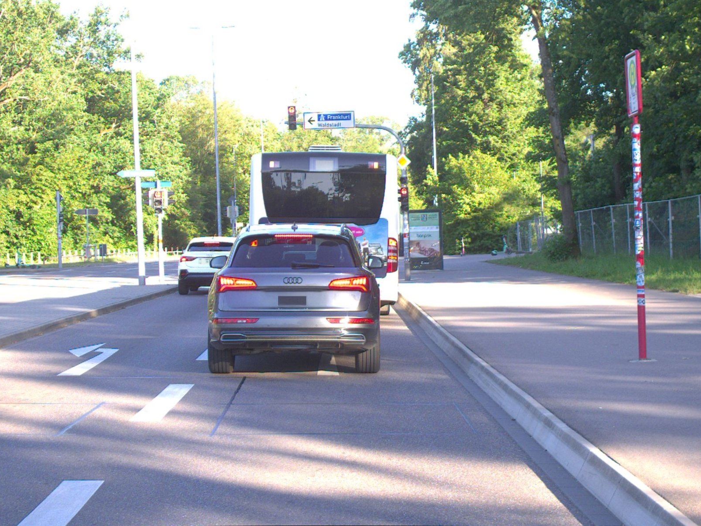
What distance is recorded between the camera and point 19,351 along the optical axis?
65.2ft

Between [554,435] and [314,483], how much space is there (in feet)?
7.66

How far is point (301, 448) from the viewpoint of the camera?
10819mm

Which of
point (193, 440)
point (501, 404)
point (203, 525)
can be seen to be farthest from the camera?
point (501, 404)

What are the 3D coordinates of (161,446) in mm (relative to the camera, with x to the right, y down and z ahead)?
(-1381, 1325, 10936)

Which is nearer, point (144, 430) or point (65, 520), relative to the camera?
point (65, 520)

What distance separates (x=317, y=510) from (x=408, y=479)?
109cm

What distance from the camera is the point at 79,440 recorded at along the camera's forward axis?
11.2 m

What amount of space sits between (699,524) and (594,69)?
194 ft

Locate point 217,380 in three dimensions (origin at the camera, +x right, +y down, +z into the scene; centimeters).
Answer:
(-141, 124, 1594)

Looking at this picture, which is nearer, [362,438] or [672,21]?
[362,438]

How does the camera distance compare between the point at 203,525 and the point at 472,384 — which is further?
the point at 472,384

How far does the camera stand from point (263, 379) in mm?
16010

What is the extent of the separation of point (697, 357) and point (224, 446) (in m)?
6.42

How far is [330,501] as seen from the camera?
8.74 metres

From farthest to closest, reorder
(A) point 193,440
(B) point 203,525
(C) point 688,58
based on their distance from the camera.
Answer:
(C) point 688,58
(A) point 193,440
(B) point 203,525

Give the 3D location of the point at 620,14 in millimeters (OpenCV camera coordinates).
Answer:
(9701, -8868, 54082)

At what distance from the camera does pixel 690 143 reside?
48.7 metres

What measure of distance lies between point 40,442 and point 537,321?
12329mm

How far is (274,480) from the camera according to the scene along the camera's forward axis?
940cm

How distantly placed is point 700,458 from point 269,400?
5.66 m

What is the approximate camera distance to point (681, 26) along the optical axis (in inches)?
2013

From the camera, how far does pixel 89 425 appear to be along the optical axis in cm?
1233
